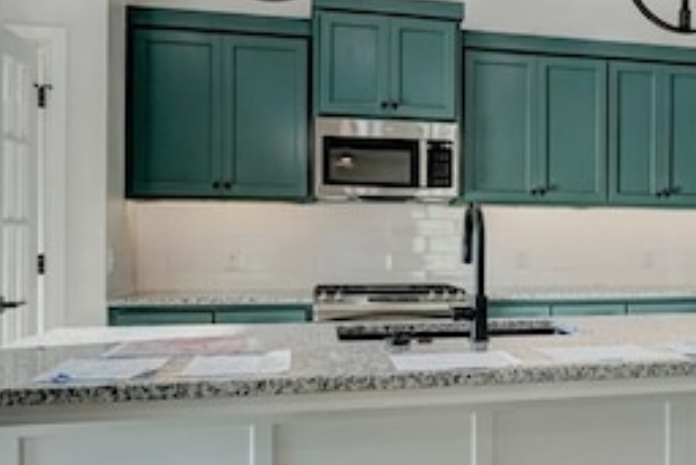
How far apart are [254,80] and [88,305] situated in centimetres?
139

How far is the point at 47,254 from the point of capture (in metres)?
4.05

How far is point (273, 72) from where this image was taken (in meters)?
4.50

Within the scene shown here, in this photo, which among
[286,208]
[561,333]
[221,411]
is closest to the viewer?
[221,411]

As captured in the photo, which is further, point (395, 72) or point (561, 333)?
point (395, 72)

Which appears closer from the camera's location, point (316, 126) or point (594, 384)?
point (594, 384)

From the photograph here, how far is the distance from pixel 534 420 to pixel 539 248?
290 centimetres

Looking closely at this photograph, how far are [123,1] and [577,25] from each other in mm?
2570

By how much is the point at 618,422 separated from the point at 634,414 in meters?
0.05

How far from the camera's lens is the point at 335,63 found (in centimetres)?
442

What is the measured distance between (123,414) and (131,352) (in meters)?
0.47

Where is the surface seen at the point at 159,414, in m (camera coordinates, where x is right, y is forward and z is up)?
(-0.37, 1.77, -0.37)

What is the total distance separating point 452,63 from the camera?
4.45 meters

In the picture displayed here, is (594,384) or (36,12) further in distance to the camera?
(36,12)

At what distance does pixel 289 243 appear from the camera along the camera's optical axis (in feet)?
16.0

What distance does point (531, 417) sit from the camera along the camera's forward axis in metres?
2.17

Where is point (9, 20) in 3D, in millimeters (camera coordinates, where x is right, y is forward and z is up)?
(-1462, 4085, 945)

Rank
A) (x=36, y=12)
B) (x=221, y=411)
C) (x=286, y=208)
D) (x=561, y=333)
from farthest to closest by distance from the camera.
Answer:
1. (x=286, y=208)
2. (x=36, y=12)
3. (x=561, y=333)
4. (x=221, y=411)

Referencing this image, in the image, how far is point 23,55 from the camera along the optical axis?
3.90 metres

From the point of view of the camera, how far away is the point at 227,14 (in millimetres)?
4498

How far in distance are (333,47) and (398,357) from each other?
2.74m

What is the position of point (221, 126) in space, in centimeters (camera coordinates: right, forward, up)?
(-61, 448, 54)

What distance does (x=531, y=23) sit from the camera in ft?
16.2
